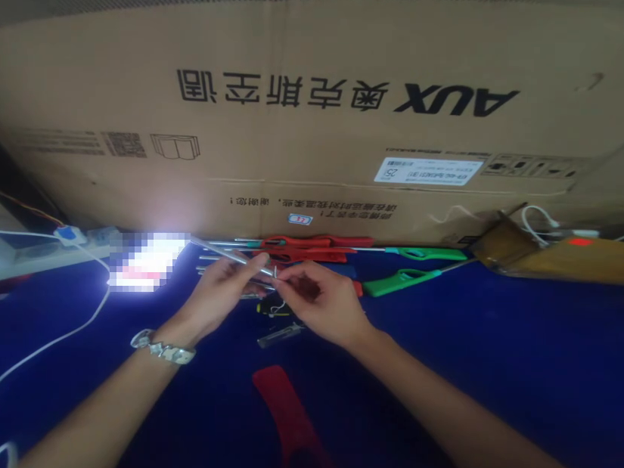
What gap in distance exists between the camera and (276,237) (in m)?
0.459

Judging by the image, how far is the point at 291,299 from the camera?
0.255m

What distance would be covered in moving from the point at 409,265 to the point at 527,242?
18.6 cm

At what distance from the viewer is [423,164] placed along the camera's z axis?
0.388 m

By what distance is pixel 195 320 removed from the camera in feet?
0.703

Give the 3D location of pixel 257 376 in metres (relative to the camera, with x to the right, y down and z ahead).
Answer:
(-0.060, 0.210, 0.256)

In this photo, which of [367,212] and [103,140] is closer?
[103,140]

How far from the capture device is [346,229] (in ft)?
1.574

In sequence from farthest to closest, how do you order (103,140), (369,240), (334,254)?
(369,240), (334,254), (103,140)

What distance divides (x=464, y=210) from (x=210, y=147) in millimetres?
445

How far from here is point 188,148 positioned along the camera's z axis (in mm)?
315

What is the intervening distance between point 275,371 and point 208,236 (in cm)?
32.6

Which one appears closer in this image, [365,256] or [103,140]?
[103,140]

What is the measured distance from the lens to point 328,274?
0.260 meters

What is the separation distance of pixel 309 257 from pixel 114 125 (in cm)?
37.4

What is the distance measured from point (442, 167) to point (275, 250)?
30.4 cm

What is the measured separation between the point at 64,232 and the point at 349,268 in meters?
0.476

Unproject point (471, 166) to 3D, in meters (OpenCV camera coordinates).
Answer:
(0.227, -0.129, 0.401)

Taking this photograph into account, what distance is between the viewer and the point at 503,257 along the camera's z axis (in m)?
0.504

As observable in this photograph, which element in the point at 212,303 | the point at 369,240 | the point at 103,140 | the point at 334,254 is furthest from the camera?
the point at 369,240

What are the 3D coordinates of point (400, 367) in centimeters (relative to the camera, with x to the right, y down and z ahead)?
(8.1, 16.4, 23.4)

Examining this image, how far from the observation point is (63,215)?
373mm
